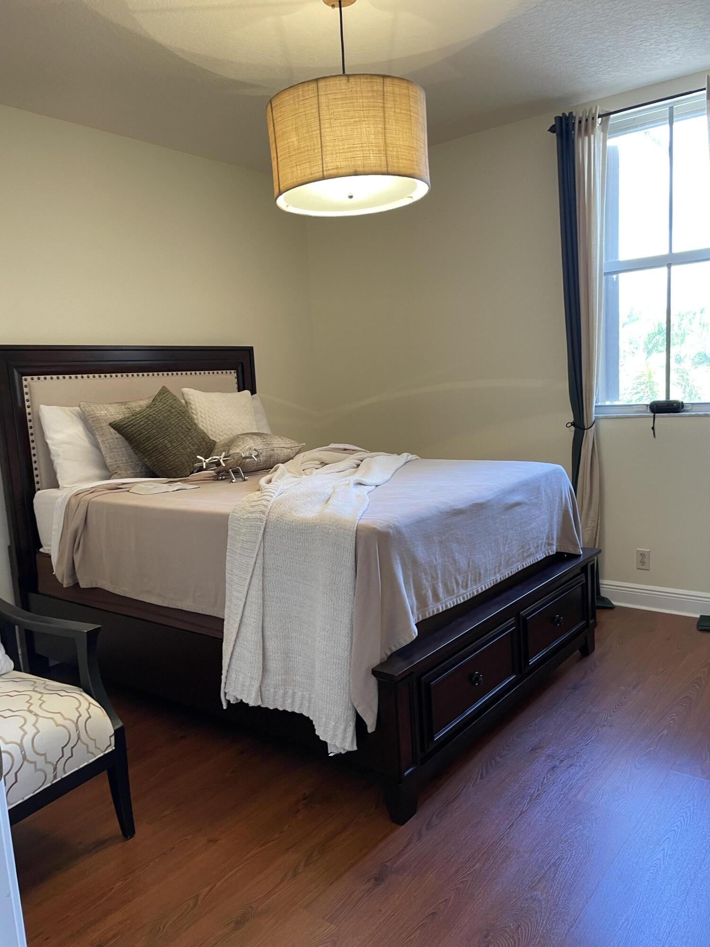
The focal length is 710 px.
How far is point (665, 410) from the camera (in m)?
3.730
